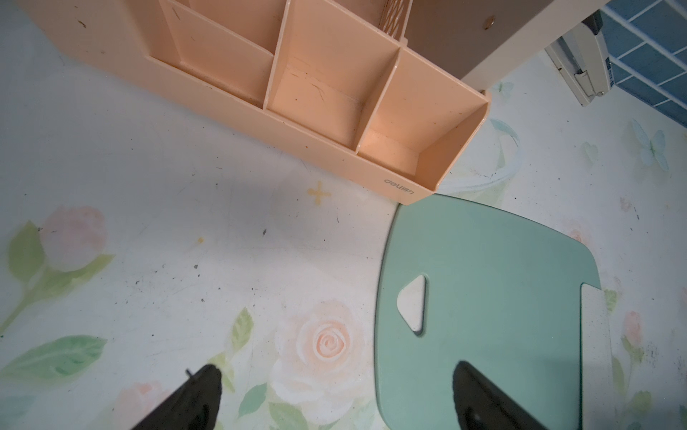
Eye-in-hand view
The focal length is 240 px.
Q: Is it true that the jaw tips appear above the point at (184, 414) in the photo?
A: yes
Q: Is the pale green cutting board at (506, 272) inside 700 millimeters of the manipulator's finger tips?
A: yes
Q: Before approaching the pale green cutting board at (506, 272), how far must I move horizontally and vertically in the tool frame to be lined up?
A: right by 210 millimeters, down by 97 millimeters
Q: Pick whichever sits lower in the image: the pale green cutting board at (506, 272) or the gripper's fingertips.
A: the gripper's fingertips
